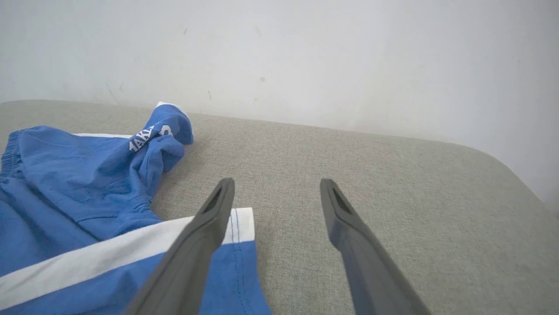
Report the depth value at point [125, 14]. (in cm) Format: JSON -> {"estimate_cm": 42.0}
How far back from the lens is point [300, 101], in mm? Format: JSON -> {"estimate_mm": 485}
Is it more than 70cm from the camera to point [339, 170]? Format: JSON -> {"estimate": false}
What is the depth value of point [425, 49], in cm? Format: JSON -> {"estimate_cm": 38.9}
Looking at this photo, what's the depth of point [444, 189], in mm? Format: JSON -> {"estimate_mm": 273}
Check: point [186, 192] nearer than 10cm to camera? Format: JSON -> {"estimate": false}
